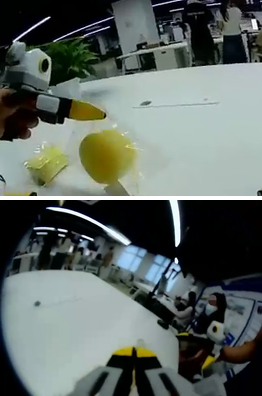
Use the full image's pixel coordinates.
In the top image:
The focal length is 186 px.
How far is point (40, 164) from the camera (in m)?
0.34
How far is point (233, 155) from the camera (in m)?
0.32
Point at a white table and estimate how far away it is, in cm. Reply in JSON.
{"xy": [234, 160], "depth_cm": 30.3}
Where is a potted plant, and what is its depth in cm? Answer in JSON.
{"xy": [71, 59], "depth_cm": 80.1}
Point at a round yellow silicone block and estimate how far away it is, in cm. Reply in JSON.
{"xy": [106, 154], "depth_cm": 23.9}
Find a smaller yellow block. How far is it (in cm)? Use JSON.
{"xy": [46, 163], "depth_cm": 34.7}
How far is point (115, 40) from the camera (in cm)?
544.8
